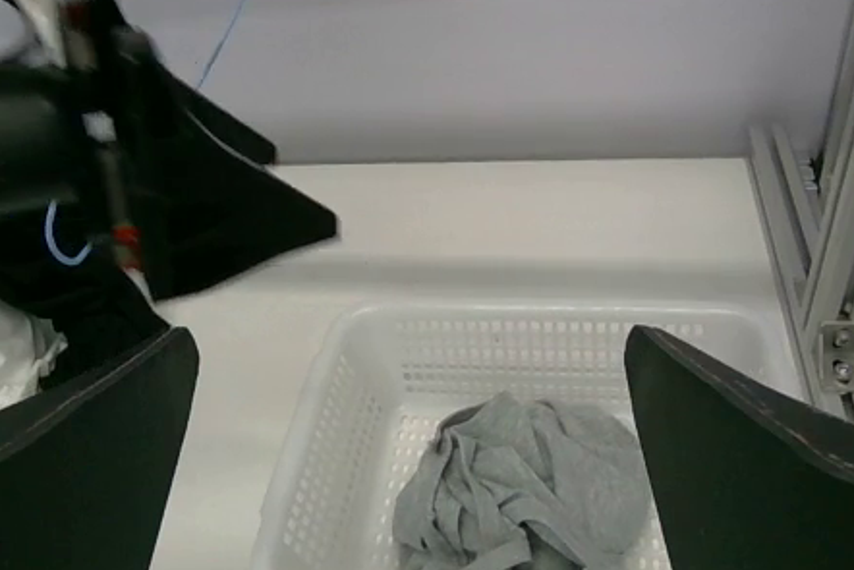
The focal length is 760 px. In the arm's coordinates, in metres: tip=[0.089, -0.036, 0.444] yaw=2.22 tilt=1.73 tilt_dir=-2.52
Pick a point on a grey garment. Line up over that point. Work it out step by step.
Grey garment: pixel (524, 501)
Spot straight below the gripper: below the picture
Error right in the picture ≈ 0.012 m
Error up in the picture ≈ 0.172 m
Picture right, in the arm's axes = (cos(yaw), sin(yaw)) = (cos(2.22), sin(2.22)) = (-0.605, 0.797)
Picture up, in the arm's axes = (-sin(yaw), cos(yaw)) = (-0.797, -0.605)
Move = error right × picture right + error up × picture up = 0.012 × (-0.605, 0.797) + 0.172 × (-0.797, -0.605) = (-0.144, -0.094) m
New position = tip + move = (0.089, -0.036) + (-0.144, -0.094) = (-0.055, -0.130) m
Length of the move = √((-0.144)² + (-0.094)²) = 0.172 m
Lined up to begin with (within 0.02 m)? 0.172 ≥ 0.02, so no
